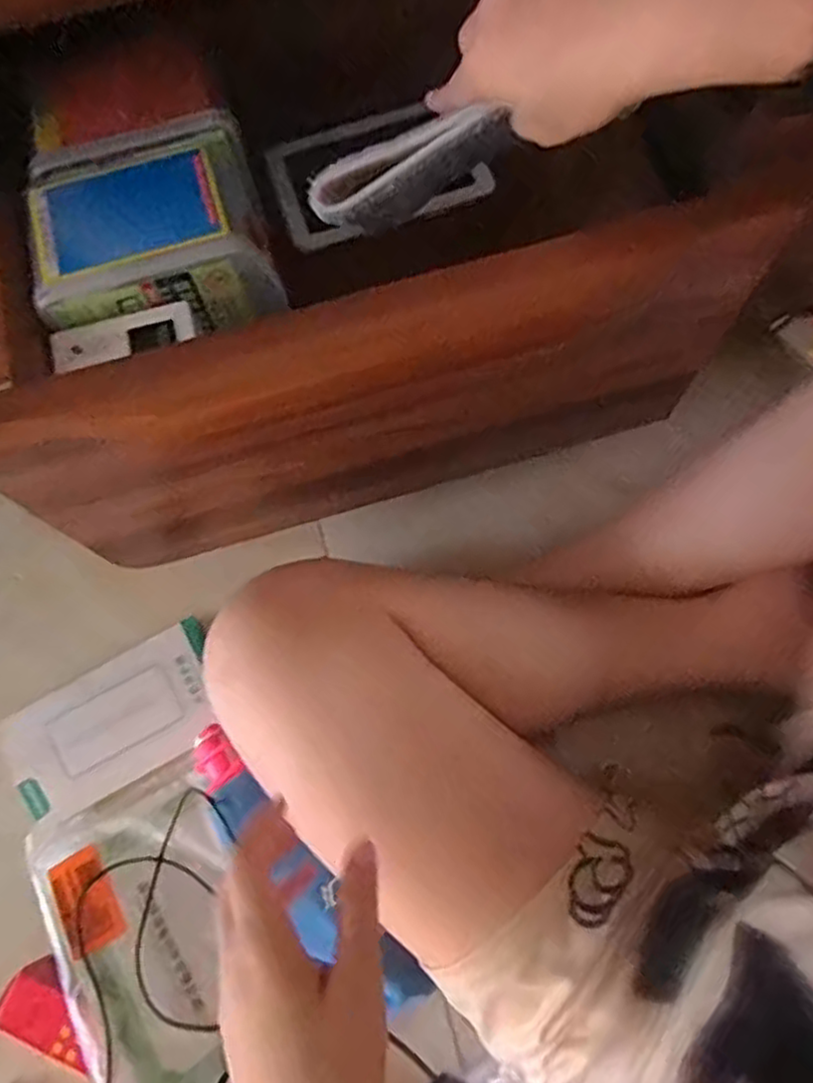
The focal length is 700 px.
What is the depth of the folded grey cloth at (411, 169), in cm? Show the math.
Opposite edges: (314, 214), (512, 128)
True size ~ 12.2 cm
Size in pixels = sqrt((512 - 314)**2 + (214 - 128)**2) = 216 px
Distance from the camera = focal length * true size / size in pixels = 700 * 12.2 / 216 = 39.5 cm
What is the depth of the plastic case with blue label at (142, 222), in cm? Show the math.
Opposite edges: (29, 222), (264, 222)
True size ~ 16.4 cm
Size in pixels = 264 - 29 = 235 px
Distance from the camera = focal length * true size / size in pixels = 700 * 16.4 / 235 = 48.9 cm
